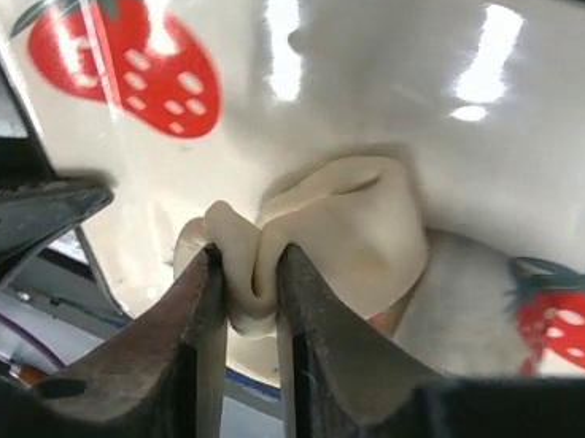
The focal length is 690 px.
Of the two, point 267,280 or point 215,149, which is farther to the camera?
point 215,149

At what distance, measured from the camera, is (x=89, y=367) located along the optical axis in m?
0.081

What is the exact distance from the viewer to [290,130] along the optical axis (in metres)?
0.158

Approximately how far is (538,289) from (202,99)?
0.312 feet

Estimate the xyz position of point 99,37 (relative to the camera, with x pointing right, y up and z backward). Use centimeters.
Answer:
(-4.3, 4.1, -15.0)

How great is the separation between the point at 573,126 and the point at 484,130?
1.6 centimetres

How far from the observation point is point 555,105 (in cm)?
12.0

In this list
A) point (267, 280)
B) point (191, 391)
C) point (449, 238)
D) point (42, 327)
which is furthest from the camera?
point (42, 327)

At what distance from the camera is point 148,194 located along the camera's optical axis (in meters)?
0.216

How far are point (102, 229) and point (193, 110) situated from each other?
0.291 feet

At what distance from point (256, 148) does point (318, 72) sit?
3.9 centimetres

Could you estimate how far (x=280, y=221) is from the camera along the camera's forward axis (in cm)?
15.2

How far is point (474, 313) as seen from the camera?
0.600 feet

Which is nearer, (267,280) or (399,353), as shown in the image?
(399,353)

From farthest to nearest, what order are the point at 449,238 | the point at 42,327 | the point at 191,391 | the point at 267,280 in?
the point at 42,327, the point at 449,238, the point at 267,280, the point at 191,391

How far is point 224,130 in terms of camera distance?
6.62 inches

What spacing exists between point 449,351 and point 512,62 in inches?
4.02

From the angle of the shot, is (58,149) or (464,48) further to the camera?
(58,149)

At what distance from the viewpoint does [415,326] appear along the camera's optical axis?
0.190 meters

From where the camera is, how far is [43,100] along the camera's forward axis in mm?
168

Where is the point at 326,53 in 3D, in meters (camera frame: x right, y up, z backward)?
(0.006, 0.032, -0.130)

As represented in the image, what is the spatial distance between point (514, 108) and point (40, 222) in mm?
143

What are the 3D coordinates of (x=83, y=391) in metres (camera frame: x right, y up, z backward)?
(-0.021, -0.018, -0.070)
